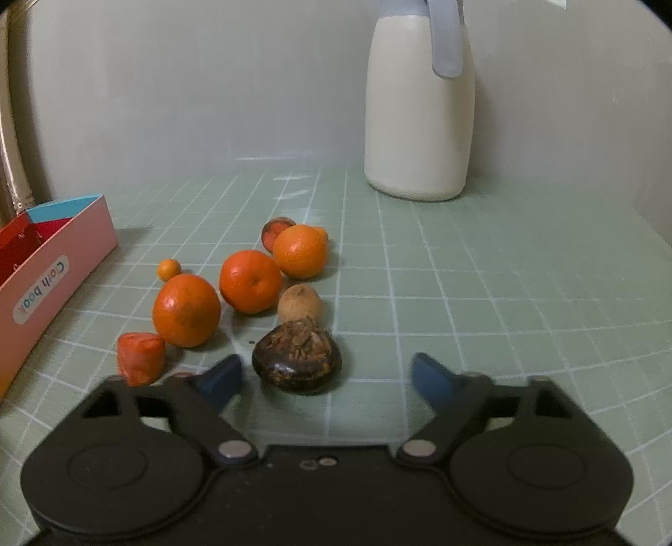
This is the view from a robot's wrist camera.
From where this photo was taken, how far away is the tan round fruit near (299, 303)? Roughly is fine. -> 17 centimetres.
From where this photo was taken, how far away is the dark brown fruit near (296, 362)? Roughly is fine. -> 14 centimetres.
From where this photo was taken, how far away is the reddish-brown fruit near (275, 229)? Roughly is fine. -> 24 centimetres.
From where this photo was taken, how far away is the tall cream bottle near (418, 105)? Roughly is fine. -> 27 centimetres.
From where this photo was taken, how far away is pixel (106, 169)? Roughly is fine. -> 48 centimetres.
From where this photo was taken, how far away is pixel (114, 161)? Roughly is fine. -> 46 centimetres.
